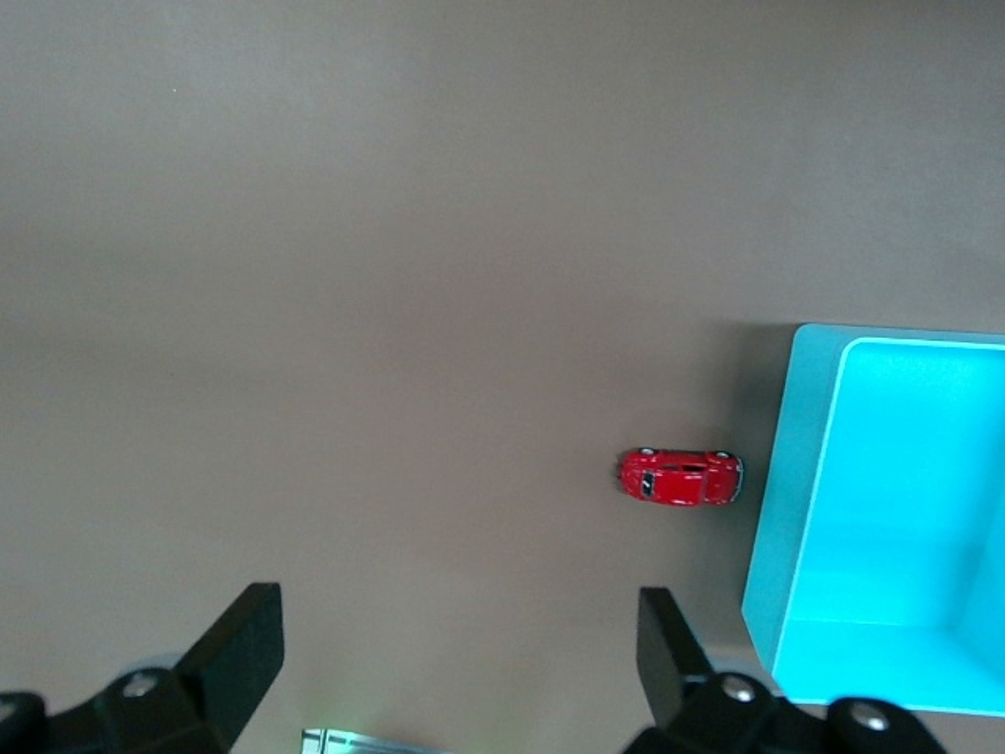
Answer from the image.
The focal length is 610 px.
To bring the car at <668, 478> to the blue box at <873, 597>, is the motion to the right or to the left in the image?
right
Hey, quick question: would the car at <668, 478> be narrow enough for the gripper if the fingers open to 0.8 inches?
no
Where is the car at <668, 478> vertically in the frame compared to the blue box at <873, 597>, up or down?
up
